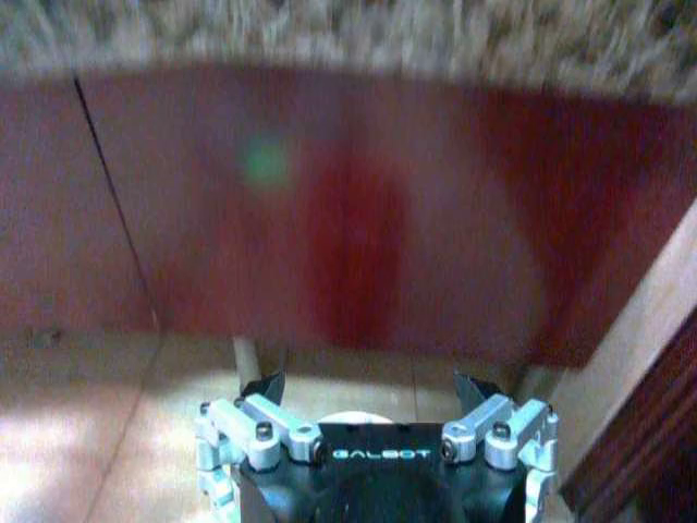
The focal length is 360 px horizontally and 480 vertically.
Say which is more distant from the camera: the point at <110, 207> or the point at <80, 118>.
the point at <110, 207>
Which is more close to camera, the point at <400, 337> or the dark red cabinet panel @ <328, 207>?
the dark red cabinet panel @ <328, 207>
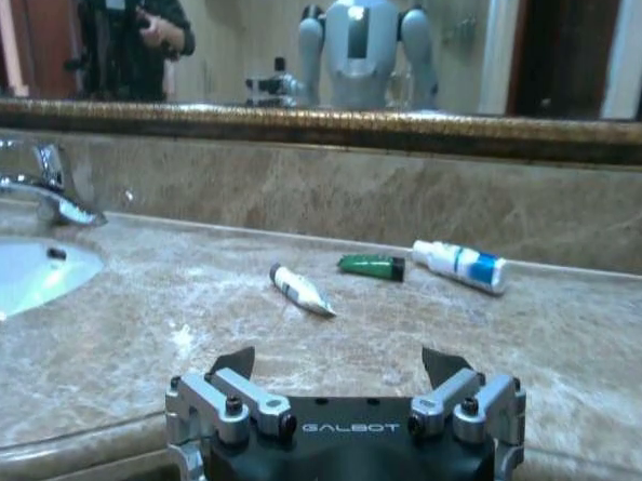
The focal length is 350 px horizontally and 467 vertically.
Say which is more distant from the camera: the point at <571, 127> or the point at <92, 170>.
the point at <92, 170>
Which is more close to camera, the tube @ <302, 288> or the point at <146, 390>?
the point at <146, 390>
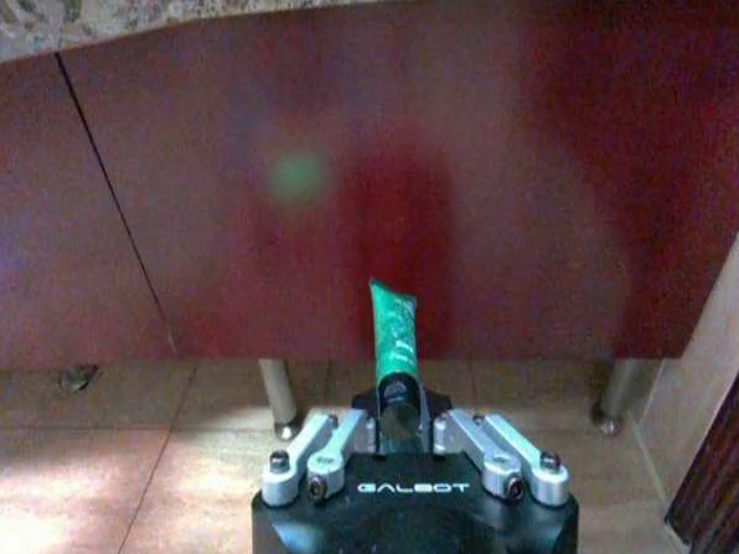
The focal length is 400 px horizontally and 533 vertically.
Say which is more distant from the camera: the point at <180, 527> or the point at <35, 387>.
the point at <35, 387>
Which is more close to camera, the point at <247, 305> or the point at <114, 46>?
the point at <114, 46>
